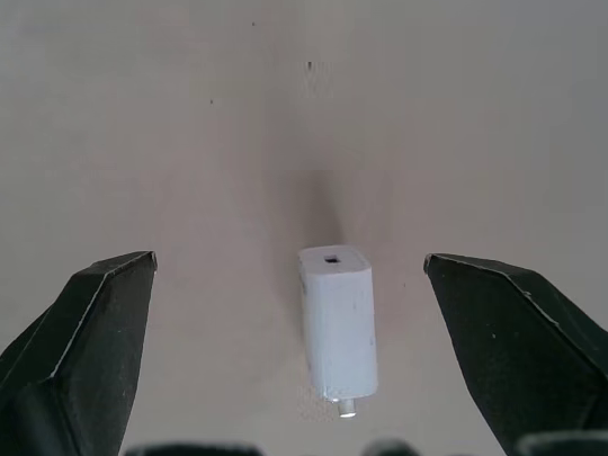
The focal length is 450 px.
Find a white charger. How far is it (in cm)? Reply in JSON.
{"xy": [337, 316], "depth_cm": 14.6}
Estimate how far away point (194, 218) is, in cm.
17.3
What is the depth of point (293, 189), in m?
0.17
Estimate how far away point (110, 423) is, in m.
0.07
